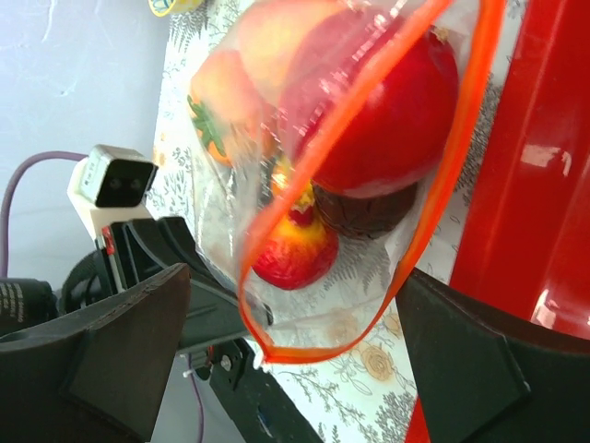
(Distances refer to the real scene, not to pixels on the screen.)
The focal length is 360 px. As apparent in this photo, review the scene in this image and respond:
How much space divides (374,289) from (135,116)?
0.513 m

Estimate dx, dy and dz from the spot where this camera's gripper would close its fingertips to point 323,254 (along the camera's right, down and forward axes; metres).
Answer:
(0.019, -0.001, 0.085)

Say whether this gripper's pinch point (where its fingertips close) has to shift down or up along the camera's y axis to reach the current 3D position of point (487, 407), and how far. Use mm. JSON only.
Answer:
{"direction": "down", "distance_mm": 20}

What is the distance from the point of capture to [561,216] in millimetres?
184

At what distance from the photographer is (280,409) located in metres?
0.387

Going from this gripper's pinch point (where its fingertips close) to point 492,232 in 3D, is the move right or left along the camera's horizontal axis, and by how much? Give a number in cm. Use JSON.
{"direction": "right", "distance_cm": 8.1}

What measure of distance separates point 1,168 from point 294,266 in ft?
1.752

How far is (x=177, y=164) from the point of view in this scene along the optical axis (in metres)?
0.542

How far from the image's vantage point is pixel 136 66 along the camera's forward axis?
566 millimetres

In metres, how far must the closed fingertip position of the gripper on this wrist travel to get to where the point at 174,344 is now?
0.052

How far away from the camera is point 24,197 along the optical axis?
56.1 cm

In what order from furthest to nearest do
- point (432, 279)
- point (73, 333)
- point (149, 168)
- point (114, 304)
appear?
point (149, 168) → point (432, 279) → point (114, 304) → point (73, 333)

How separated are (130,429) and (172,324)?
37 mm

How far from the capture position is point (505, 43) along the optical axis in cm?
20.5

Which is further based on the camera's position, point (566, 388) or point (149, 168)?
point (149, 168)

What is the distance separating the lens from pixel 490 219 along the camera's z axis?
0.474 feet

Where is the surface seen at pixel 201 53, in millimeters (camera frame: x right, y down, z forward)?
(-122, -223, 468)

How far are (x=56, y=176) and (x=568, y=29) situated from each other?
2.150ft

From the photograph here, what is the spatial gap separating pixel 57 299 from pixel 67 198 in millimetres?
398

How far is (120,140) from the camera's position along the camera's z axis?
1.984 feet

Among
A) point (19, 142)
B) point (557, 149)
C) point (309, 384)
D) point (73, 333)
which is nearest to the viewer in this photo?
point (73, 333)

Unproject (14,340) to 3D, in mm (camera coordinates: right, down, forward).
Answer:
(-58, 24, 74)

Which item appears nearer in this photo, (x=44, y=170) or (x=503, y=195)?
(x=503, y=195)

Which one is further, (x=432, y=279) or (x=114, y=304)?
(x=432, y=279)

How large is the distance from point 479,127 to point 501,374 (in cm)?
18.5

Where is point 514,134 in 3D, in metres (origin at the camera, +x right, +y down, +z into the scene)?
(0.083, -0.035, 0.136)

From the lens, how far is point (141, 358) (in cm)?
10.3
